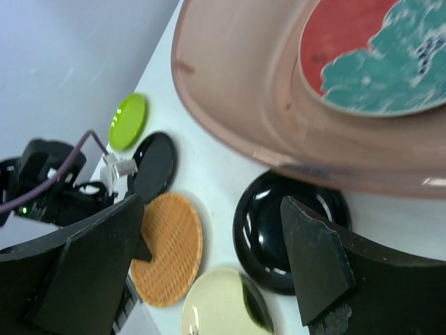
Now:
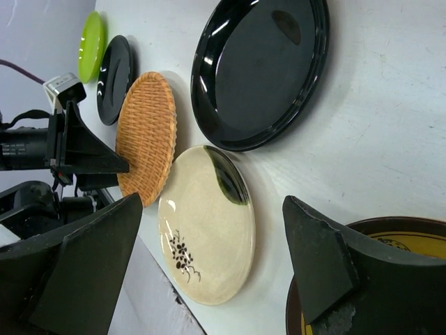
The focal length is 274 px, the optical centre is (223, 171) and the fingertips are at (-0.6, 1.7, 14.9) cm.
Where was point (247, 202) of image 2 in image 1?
[269, 329]
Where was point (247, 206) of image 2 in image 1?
[269, 332]
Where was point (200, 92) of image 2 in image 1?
[241, 232]
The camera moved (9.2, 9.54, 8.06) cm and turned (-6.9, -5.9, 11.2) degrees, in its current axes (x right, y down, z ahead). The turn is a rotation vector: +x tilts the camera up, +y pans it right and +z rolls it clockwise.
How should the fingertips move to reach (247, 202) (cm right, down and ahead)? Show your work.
Same point in image 1: (269, 329)
Lens distortion: small
With the camera's turn undone = (269, 329) rotated by (6.9, 5.9, -11.2) degrees = (321, 278)
Shift in y = 278 - 202 = 76 px
Pixels from centre = 278 - 171 = 107 px
Depth = (focal length * move down - pixels from centre * move ahead) / shift = (274 * 9.54 - 107 * 8.06) / 76 = (2613.96 - 862.42) / 76 = 1751.54 / 76 = 23.0 cm
Right of the camera = (x - centre x) * depth / focal length = (247 - 223) * 23.0 / 274 = 2.0 cm
Down from the camera = (y - centre y) * depth / focal length = (202 - 171) * 23.0 / 274 = 2.6 cm
From the fingertips = (right, down, depth) - fingertips = (2.0, 2.6, 23.0) - (-0.6, 1.7, 14.9) = (2.6, 0.9, 8.1) cm
Would the fingertips close on that exact spot? no
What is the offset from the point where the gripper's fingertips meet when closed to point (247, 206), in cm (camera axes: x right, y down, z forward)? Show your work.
Same point in image 1: (269, 332)
Lens distortion: small
With the camera's turn undone = (269, 332) rotated by (6.9, 5.9, -11.2) degrees = (322, 280)
Shift in x = 322 - 247 = 75 px
Pixels from centre = 322 - 223 = 99 px
Depth = (focal length * move right - pixels from centre * move ahead) / shift = (274 * 9.2 - 99 * 8.06) / 75 = (2520.8 - 797.94) / 75 = 1722.86 / 75 = 23.0 cm
Right of the camera = (x - centre x) * depth / focal length = (247 - 223) * 23.0 / 274 = 2.0 cm
Down from the camera = (y - centre y) * depth / focal length = (206 - 171) * 23.0 / 274 = 2.9 cm
From the fingertips = (right, down, depth) - fingertips = (2.0, 2.9, 23.0) - (-0.6, 1.7, 14.9) = (2.6, 1.2, 8.1) cm
Would the fingertips close on that exact spot? no
